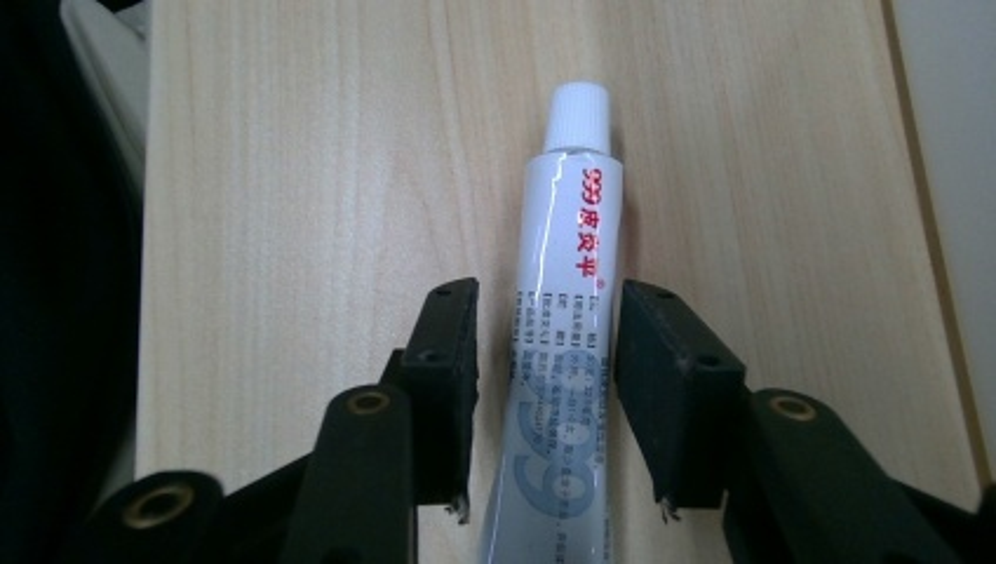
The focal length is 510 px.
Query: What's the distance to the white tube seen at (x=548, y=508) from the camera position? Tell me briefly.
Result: That's 9.9 cm.
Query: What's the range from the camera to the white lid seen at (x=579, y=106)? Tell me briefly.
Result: Maybe 11.6 cm.
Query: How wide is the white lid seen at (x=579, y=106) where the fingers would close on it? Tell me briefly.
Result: Around 1.3 cm, I'd say.
